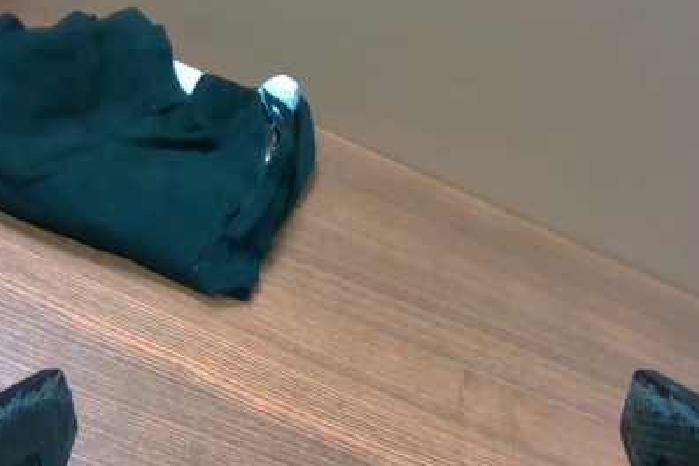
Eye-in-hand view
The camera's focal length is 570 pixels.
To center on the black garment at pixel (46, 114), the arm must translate left.
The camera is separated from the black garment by fifteen inches.
